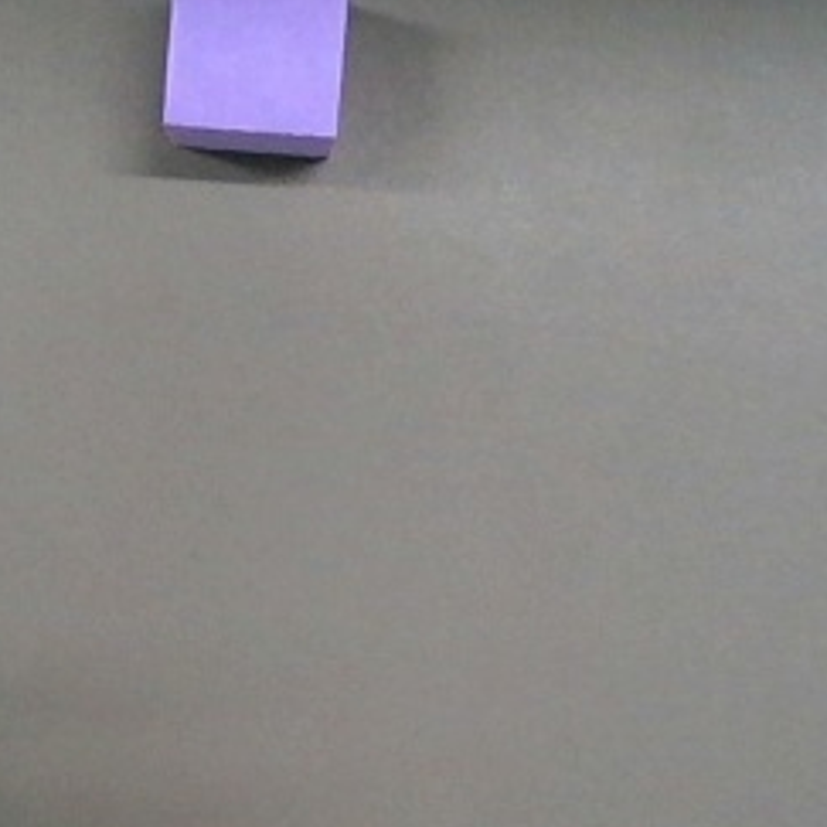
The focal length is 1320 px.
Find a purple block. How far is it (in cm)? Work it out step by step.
Pixel: (260, 22)
Edge pixels: (168, 47), (341, 59)
Apparent size = √((341 - 168)² + (59 - 47)²) = 173 px
Physical size ≈ 6.0 cm
Depth = focal length · physical size / apparent size = 1320 · 6.0 / 173 = 45.8 cm
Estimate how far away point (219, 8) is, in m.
0.46
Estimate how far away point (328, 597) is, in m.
0.55
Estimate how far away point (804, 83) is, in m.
0.51
